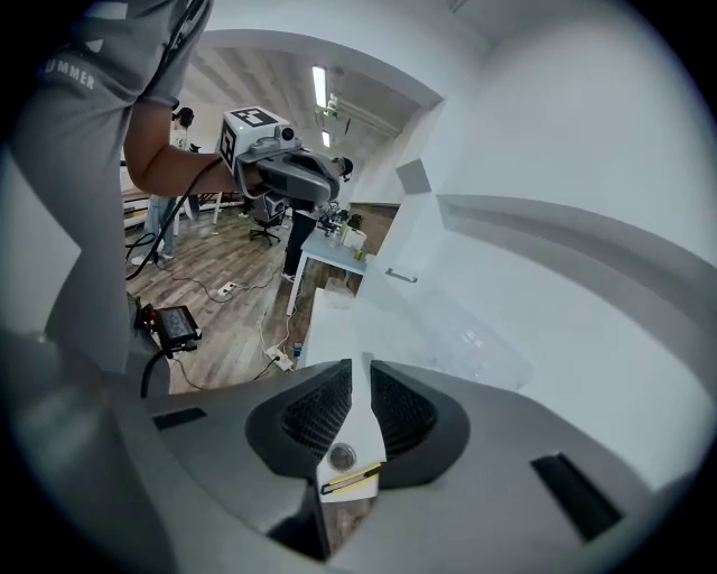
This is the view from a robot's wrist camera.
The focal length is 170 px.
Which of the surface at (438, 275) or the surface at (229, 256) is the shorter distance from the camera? the surface at (438, 275)
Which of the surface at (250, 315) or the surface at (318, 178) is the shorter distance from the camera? the surface at (318, 178)
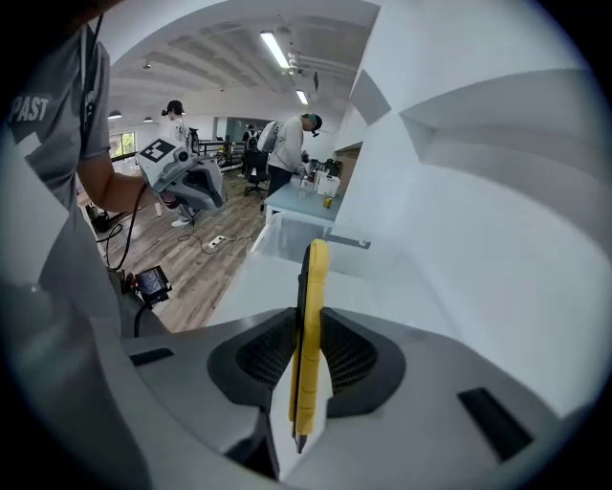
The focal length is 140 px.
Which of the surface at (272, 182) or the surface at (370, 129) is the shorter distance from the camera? the surface at (370, 129)
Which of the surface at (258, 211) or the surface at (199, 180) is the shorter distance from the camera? the surface at (199, 180)
